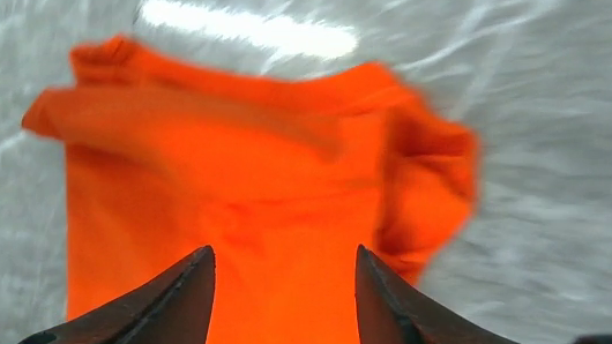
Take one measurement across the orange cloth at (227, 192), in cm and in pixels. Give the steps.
True size ≈ 23.1 cm
Edges: (36, 101), (412, 280)
Apparent size = sqrt((412 - 36)^2 + (280 - 101)^2) = 416 px
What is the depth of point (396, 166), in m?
0.235
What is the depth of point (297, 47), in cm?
26.1
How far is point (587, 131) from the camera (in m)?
0.231
